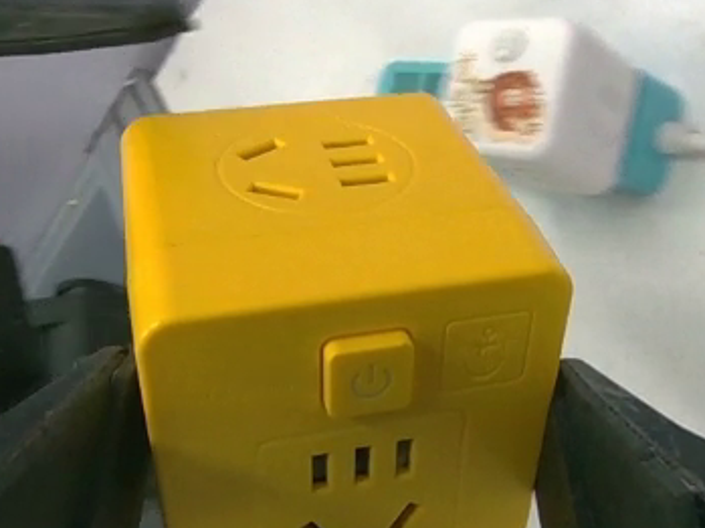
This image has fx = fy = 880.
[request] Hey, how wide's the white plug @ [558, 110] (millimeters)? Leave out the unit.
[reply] 62
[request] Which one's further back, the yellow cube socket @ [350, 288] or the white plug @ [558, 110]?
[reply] white plug
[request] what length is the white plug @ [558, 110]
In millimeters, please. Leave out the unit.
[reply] 94
